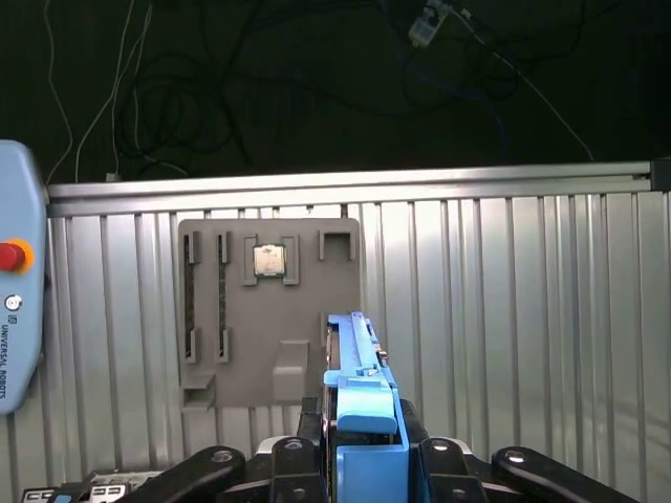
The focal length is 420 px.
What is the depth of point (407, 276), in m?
0.497
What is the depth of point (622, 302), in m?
0.511
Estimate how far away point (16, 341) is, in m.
0.440
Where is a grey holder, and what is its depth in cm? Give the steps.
Location: (262, 282)
Opposite edges: (269, 220), (269, 405)
Apparent span = 405 - 220 = 185 px
Physical span ≈ 21.6 cm
Distance from the camera = focal length × physical span / apparent span = 420 × 21.6 / 185 = 49.0 cm
